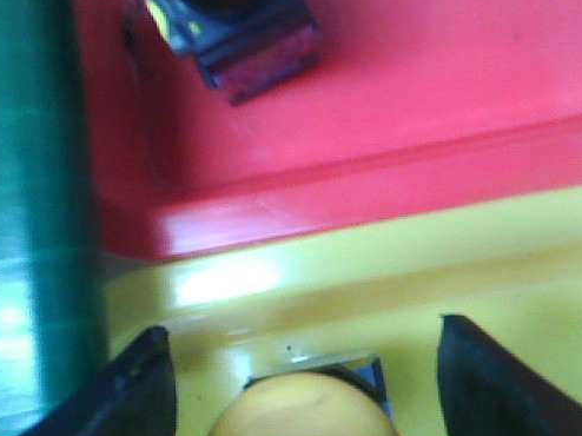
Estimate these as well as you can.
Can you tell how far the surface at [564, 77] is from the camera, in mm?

About 182 millimetres from the camera.

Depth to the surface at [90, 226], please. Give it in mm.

Looks like 129 millimetres.

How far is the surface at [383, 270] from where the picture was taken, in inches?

Its depth is about 5.9 inches.

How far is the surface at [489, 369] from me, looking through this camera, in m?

Depth: 0.090 metres.

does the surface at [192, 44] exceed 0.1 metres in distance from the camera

Yes

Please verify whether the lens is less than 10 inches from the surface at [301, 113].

Yes

